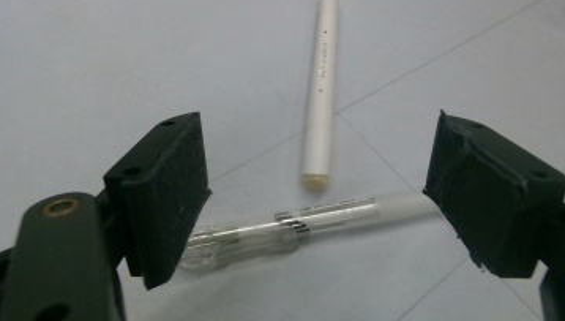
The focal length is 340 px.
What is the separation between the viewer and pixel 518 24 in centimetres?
22.9

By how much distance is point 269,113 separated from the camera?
0.598 ft

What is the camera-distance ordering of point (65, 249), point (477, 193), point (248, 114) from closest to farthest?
point (65, 249)
point (477, 193)
point (248, 114)

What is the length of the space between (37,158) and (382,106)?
17.3 centimetres

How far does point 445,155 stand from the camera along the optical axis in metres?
0.097

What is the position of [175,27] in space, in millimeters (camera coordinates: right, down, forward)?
(-66, -83, 218)

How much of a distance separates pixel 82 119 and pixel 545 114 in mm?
248

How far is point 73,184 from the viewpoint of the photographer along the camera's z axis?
0.512 ft

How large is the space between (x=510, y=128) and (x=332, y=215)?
116 mm

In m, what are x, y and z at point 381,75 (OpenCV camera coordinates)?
(0.058, -0.050, 0.200)

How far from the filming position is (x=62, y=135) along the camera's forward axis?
0.170m

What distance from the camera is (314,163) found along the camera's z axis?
6.11 inches

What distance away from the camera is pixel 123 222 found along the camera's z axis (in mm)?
78

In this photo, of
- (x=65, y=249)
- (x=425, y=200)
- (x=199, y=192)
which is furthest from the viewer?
(x=425, y=200)

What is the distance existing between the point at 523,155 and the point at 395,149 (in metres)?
0.092

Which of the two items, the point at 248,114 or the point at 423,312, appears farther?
the point at 248,114

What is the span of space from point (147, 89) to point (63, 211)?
127 millimetres

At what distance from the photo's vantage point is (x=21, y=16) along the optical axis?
0.716ft

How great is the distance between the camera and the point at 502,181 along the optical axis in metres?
0.076

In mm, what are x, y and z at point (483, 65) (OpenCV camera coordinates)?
(124, -58, 206)

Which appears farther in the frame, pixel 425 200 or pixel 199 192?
pixel 425 200

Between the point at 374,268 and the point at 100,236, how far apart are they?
0.349 feet

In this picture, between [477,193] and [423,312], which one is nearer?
[477,193]
